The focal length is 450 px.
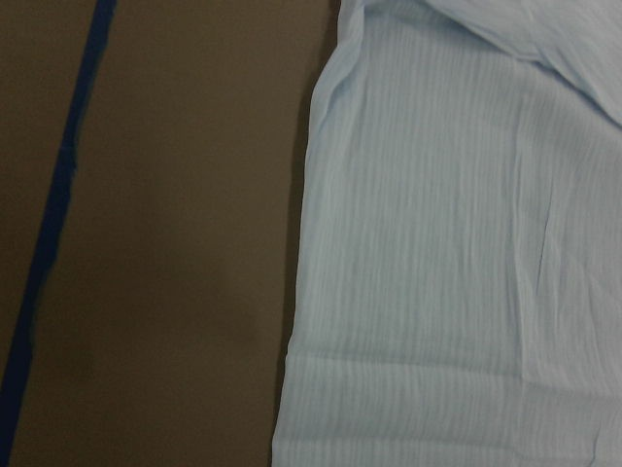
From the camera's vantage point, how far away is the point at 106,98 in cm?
21.7

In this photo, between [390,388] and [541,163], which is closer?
[390,388]

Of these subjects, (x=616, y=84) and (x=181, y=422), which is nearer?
(x=181, y=422)

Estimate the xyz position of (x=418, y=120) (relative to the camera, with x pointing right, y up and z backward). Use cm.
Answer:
(6.2, 6.8, -26.4)

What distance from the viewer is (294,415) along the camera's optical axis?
0.222m

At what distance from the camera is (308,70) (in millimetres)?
249

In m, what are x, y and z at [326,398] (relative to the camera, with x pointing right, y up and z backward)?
(0.007, -0.082, -0.228)

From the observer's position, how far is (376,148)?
0.254m

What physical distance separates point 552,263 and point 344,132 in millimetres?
152

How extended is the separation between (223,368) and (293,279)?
0.055 meters

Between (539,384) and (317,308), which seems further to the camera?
(539,384)

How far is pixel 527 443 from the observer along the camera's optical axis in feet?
0.843

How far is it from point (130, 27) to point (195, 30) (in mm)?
32

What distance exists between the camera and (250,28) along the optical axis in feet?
0.797

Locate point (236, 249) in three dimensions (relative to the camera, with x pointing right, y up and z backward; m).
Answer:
(-0.037, -0.007, -0.226)

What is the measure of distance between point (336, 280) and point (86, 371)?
12.4 cm

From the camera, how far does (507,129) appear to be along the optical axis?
282 millimetres

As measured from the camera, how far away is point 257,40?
243 millimetres

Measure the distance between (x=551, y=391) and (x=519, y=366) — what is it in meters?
0.026

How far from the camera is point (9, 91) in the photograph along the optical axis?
20.5cm

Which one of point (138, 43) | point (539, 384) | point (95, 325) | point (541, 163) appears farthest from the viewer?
point (541, 163)

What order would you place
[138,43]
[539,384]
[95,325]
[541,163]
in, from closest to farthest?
[95,325] → [138,43] → [539,384] → [541,163]

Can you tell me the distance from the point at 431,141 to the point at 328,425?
167 millimetres
